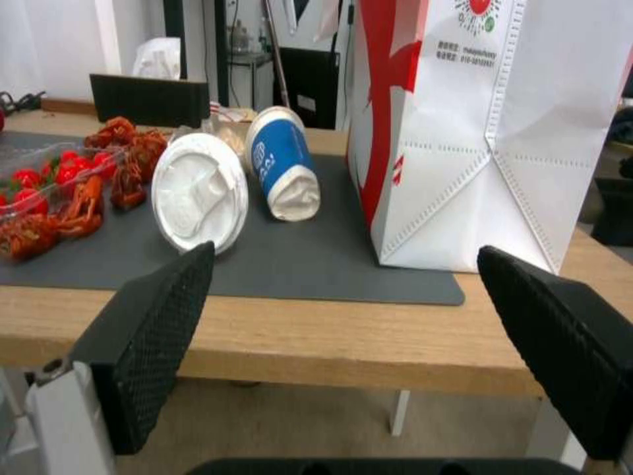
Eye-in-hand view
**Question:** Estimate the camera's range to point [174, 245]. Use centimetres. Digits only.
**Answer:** 30.9

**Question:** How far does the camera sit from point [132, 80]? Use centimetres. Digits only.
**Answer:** 69.1

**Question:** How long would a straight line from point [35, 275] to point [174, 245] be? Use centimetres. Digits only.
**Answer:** 12.0

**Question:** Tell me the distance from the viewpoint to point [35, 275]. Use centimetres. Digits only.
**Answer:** 28.6

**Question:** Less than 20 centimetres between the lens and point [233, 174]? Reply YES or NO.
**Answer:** NO

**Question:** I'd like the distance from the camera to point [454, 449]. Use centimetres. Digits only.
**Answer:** 111.8

